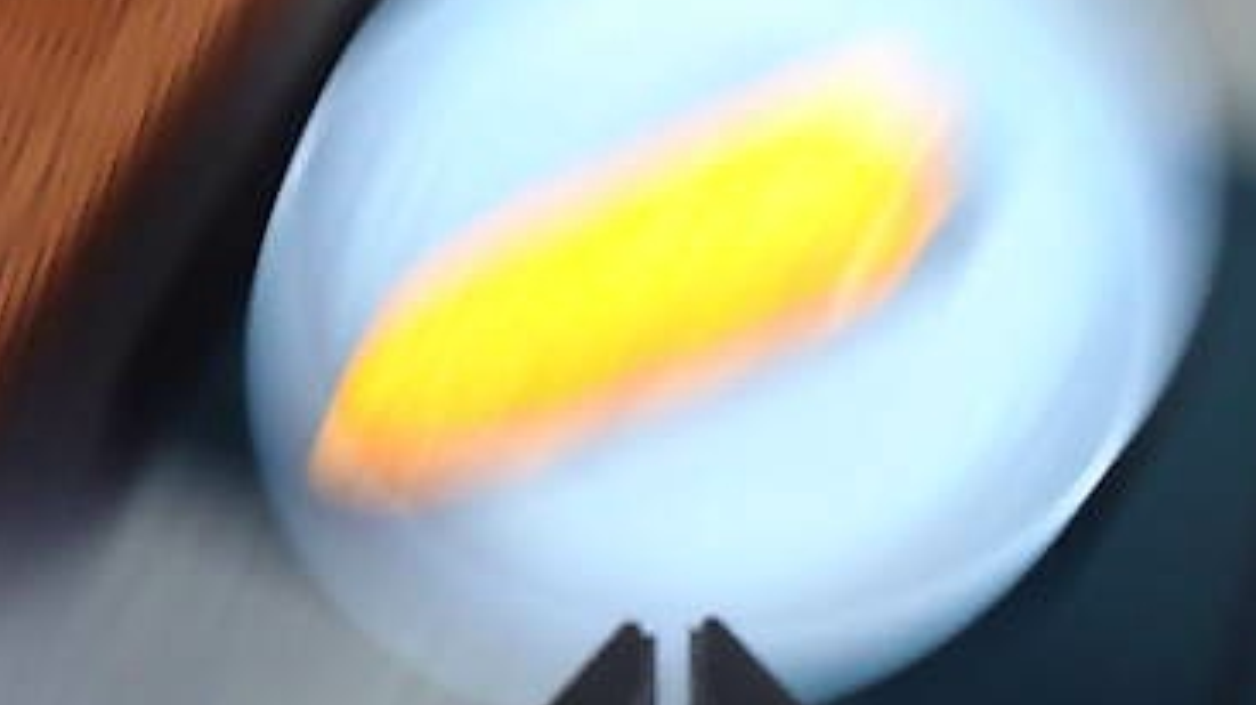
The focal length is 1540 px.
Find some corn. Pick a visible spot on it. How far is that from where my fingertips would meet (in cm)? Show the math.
Where the fingertips would meet: at (676, 666), depth ~ 12.3 cm
Corn: at (662, 268), depth ~ 31.2 cm
Ahead = object depth - fingertip depth = 31.2 - 12.3 = 18.9 cm
Right of the fingertips ~ -0.1 cm
Down from the fingertips ~ -3.5 cm
Total distance = sqrt(ahead**2 + right**2 + down**2) = sqrt(18.9**2 + (-0.1)**2 + (-3.5)**2) = 19.2 cm
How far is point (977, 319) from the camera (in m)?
0.34
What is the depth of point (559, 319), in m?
0.31
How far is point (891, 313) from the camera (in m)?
0.34
